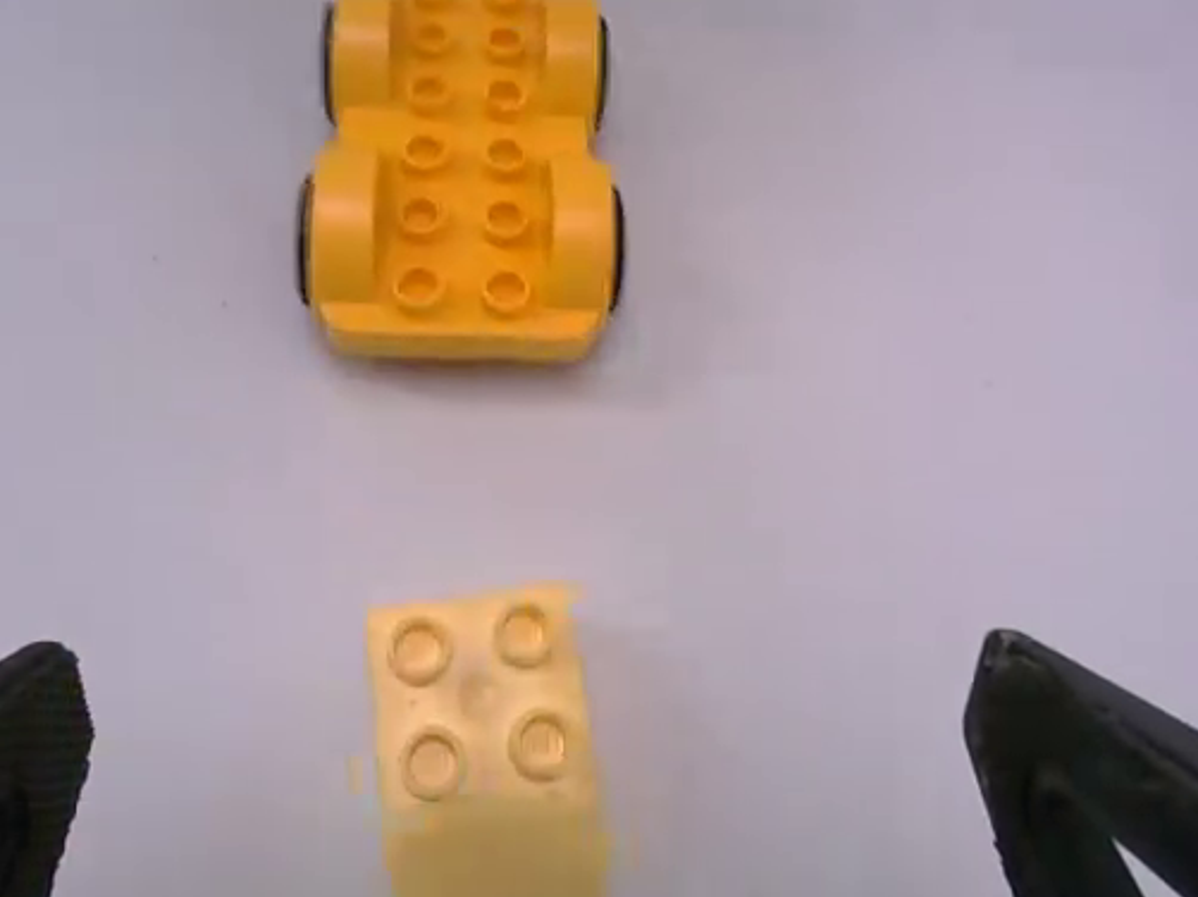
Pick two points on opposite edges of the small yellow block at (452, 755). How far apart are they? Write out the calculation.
Real size ~ 3.1 cm
Endpoints: (378, 762), (589, 744)
Size in the image = sqrt((589 - 378)**2 + (762 - 744)**2) = 212 px
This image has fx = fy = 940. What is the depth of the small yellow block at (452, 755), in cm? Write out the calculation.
Depth = focal length * real size / size in the image = 940 * 3.1 / 212 = 13.7 cm
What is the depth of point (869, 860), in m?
0.15
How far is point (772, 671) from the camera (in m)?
0.16
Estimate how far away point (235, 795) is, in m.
0.15
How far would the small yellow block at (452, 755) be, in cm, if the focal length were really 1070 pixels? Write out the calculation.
Depth = focal length * real size / size in the image = 1070 * 3.1 / 212 = 15.6 cm
